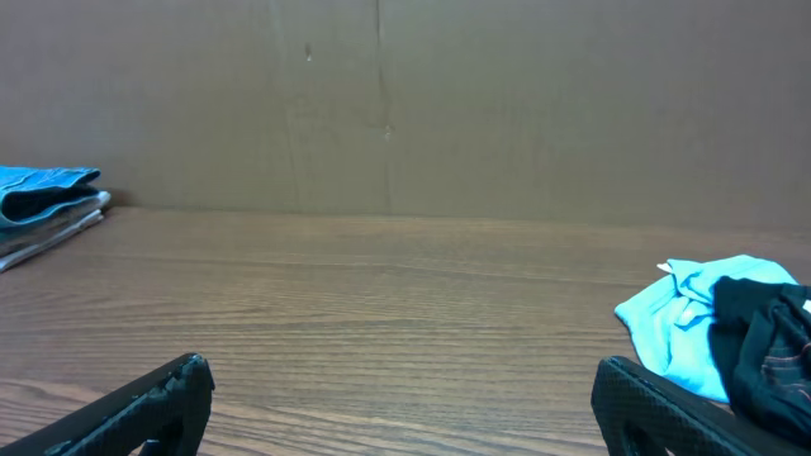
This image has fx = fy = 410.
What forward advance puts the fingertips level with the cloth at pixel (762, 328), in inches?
About 8.0 inches along the axis.

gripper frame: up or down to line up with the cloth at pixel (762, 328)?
For pointing at the cloth at pixel (762, 328), the required vertical shift in the tool frame is down.

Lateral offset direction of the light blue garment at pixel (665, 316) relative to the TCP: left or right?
Pretty sure it's right.

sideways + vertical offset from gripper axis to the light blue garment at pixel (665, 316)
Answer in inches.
Shift 10.0 inches to the right and 6.8 inches down.

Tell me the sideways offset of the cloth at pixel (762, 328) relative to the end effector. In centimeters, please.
Best guess: 29.7 centimeters to the right.

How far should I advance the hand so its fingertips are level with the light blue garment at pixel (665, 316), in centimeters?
25.4 centimeters.

